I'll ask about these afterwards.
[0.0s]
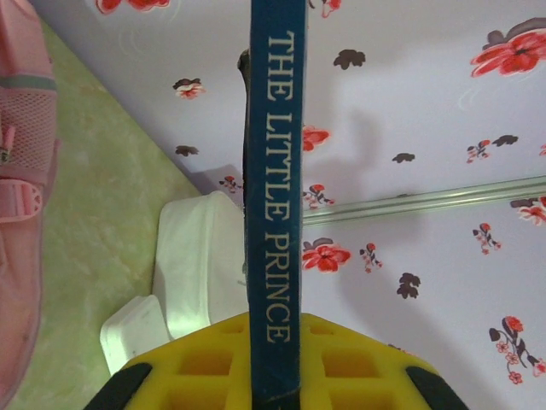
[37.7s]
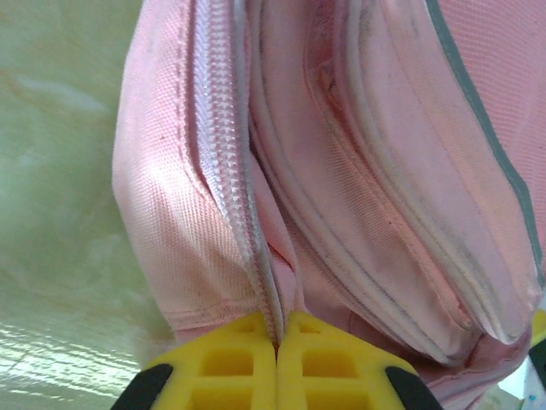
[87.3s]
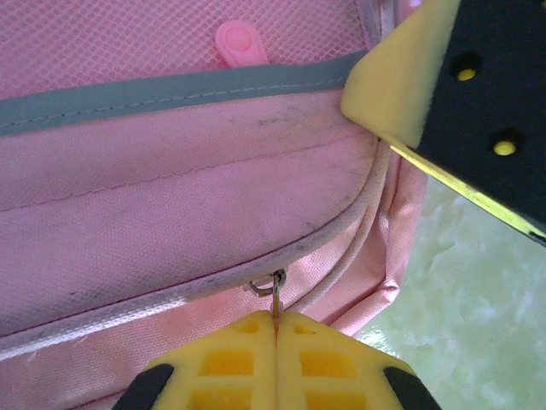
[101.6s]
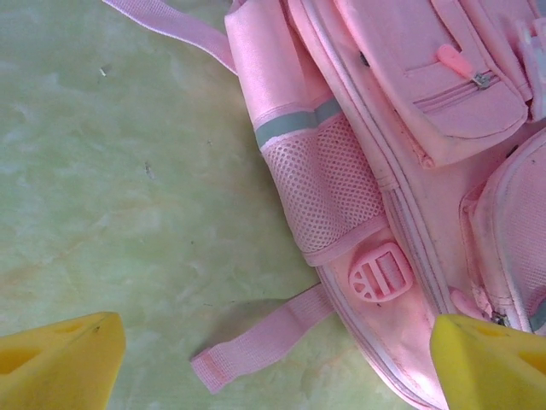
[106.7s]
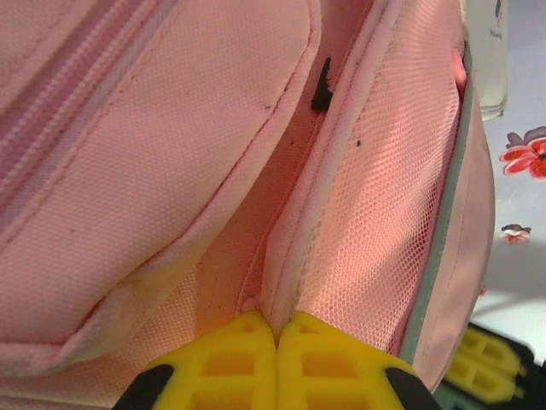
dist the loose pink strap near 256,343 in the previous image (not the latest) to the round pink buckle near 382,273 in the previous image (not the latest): 9.4 centimetres
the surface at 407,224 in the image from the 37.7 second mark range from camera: 13.6 centimetres
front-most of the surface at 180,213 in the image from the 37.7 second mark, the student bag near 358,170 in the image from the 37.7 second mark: the surface at 180,213 in the image from the 37.7 second mark
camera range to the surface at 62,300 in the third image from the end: 8.3 centimetres
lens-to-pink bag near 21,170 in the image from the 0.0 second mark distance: 25.9 centimetres
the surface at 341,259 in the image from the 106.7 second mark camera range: 9.4 centimetres
